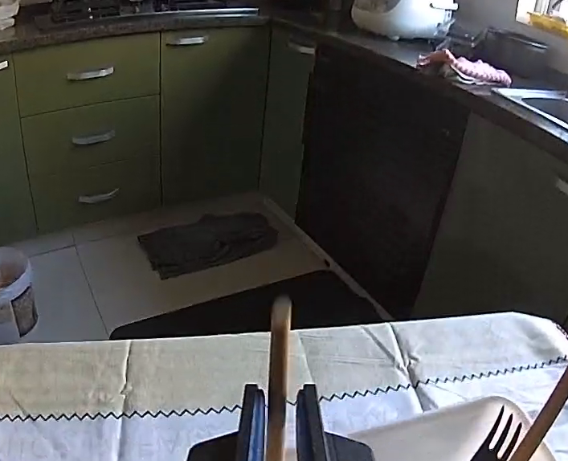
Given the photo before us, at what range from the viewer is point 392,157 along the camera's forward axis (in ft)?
4.125

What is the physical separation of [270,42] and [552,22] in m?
0.944

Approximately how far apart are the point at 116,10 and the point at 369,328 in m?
1.463

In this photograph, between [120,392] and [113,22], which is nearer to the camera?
[120,392]

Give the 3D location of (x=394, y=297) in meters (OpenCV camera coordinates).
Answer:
(0.318, 0.189, 1.388)

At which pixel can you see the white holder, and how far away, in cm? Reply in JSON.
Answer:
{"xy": [451, 444], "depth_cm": 19.4}

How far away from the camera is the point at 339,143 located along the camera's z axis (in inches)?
56.95

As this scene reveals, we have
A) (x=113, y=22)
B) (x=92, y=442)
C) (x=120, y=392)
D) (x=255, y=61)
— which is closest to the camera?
(x=92, y=442)

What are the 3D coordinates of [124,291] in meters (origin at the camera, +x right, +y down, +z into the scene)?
(-0.516, 0.192, 1.532)

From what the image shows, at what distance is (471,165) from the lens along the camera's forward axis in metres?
1.032

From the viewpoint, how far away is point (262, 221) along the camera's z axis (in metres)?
1.883

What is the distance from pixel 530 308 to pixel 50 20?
163.9cm

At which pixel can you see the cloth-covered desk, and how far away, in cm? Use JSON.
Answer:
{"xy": [58, 453], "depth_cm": 31.0}

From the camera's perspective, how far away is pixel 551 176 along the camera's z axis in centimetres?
85.5

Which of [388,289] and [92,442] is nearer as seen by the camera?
[92,442]

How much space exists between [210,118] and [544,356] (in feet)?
4.800

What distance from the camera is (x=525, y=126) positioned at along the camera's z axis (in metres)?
0.883

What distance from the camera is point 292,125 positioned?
1644mm

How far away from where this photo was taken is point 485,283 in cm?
107.0
